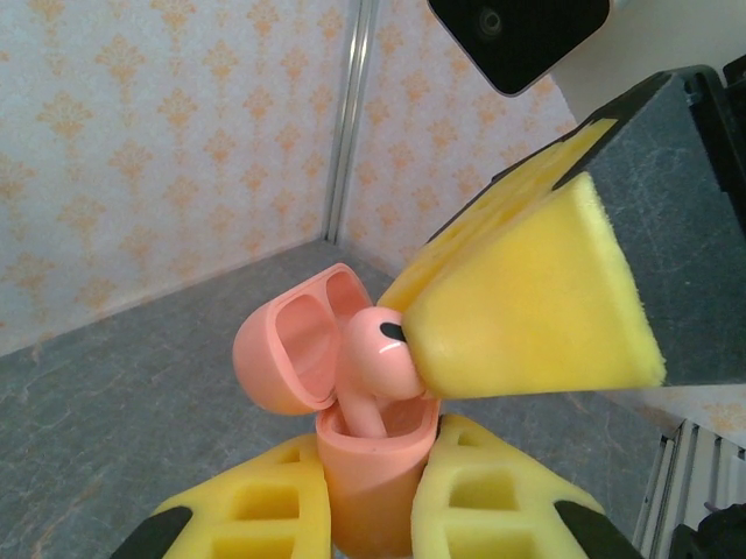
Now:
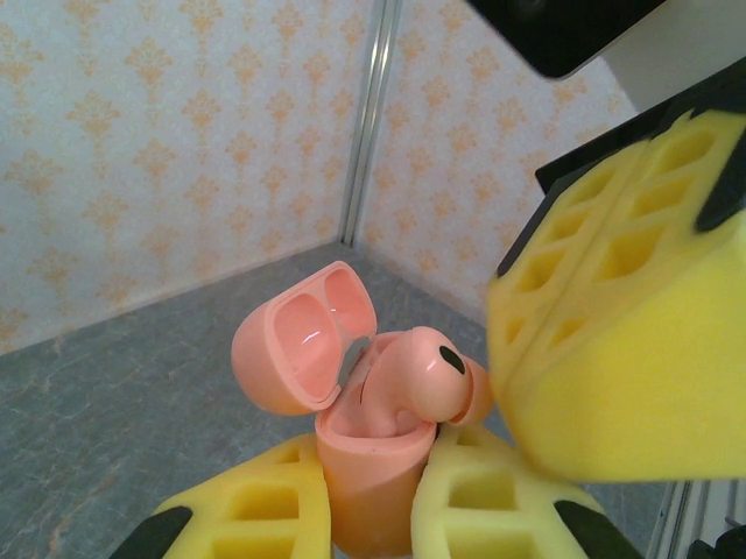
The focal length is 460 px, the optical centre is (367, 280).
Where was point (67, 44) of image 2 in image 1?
[32, 43]
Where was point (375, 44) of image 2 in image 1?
[354, 39]
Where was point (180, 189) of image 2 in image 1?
[158, 190]
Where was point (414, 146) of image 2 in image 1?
[395, 141]
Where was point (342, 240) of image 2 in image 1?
[325, 237]
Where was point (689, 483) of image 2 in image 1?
[672, 471]
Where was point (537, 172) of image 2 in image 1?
moved
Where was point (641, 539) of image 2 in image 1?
[628, 526]
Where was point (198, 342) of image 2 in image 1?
[181, 345]
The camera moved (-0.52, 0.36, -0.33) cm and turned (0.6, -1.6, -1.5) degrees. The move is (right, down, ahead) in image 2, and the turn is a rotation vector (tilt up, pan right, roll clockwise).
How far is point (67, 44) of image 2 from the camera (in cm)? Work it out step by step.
Match in image 1: (32, 43)
Lens distortion: small
Without the rotation = (32, 43) rotated by (-0.6, 1.6, 1.5) degrees = (59, 45)
Parallax in x = 59 - 67 = -8 px, too small to triangulate
Estimated depth ≈ 49.4 cm
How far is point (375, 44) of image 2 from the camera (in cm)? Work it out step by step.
Match in image 1: (354, 39)
Lens distortion: small
Without the rotation = (354, 39) rotated by (-0.6, 1.6, 1.5) degrees = (373, 45)
Parallax in x = 373 - 375 = -2 px, too small to triangulate
Estimated depth ≈ 82.0 cm
